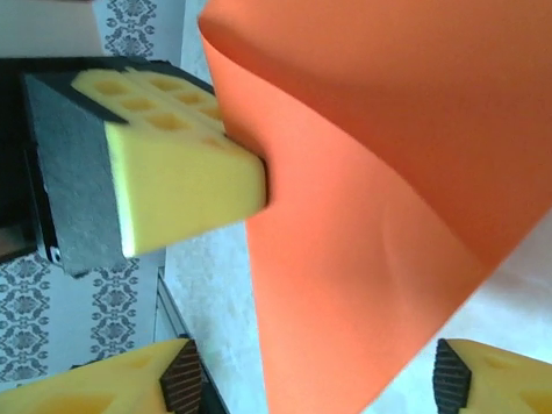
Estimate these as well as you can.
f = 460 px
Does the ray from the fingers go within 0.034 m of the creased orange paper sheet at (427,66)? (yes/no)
No

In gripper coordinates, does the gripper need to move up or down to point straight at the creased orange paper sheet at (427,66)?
Up

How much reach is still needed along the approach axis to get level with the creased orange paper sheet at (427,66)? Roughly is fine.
3 cm

